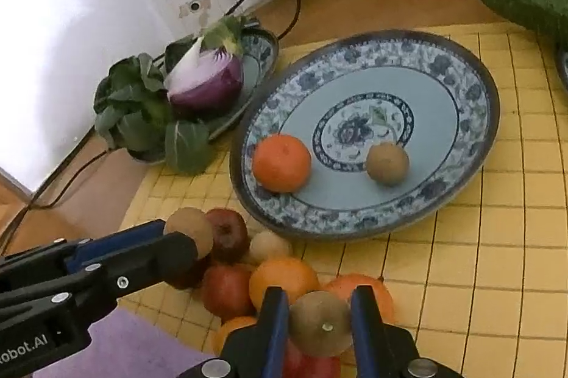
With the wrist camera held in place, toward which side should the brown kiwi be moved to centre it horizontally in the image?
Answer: left
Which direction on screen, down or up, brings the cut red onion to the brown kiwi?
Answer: down
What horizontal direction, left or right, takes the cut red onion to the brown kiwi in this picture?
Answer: right
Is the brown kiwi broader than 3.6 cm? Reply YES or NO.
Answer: NO
